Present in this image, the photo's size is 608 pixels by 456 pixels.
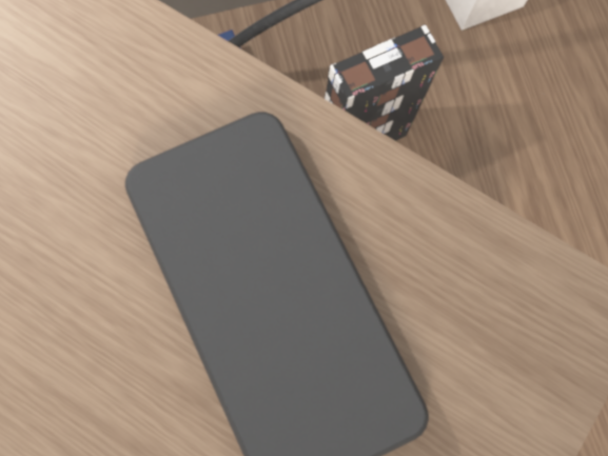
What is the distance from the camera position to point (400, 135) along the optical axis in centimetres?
82.5

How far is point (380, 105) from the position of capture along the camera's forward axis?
702 mm

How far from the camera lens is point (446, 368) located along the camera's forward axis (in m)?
0.278

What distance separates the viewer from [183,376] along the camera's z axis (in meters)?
0.272

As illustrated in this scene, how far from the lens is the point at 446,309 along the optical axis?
11.18 inches

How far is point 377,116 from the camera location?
72.6cm

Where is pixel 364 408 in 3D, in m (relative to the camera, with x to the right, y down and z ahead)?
(0.022, 0.067, 0.264)

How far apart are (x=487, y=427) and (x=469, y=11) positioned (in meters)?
0.665

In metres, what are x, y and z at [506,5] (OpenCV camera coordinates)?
(0.238, -0.262, 0.865)

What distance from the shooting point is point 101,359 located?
0.272 metres

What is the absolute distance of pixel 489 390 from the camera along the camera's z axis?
0.277 meters

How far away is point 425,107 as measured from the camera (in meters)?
0.850

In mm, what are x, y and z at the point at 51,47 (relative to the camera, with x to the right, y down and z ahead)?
(-109, -78, 306)
